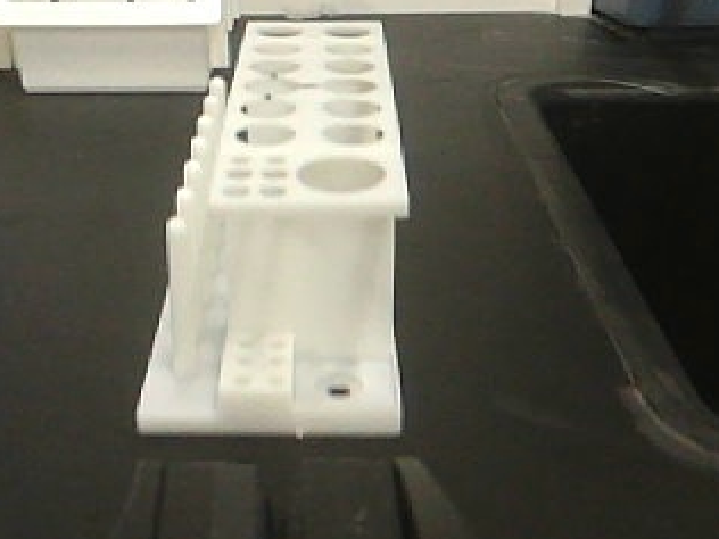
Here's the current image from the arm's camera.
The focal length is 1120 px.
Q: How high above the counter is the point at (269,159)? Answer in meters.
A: 0.096m
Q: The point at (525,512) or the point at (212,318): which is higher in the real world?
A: the point at (212,318)
